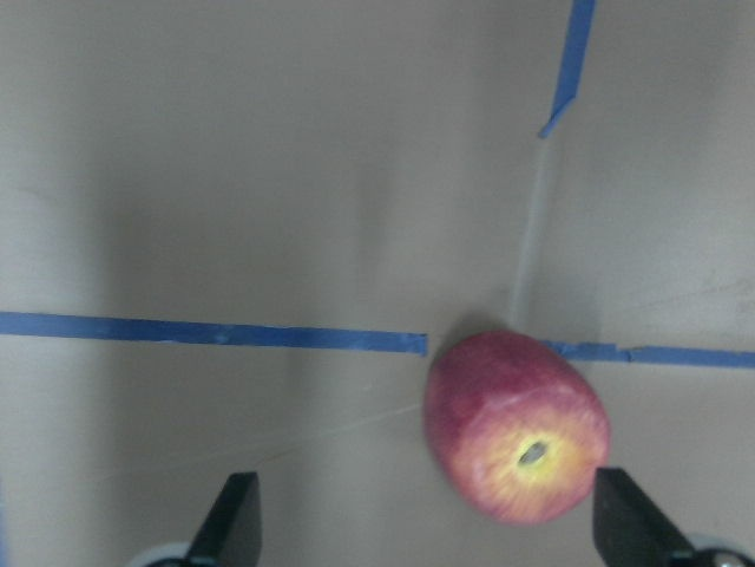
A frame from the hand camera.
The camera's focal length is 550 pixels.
### Along the line the hand is pointing, how far ahead of the fingertips does the apple lie?
a) 142 millimetres
b) 43 millimetres
c) 257 millimetres
d) 78 millimetres
b) 43 millimetres

### sideways move needed to align with the apple?
a) left: 38 millimetres
b) right: 38 millimetres
b) right: 38 millimetres

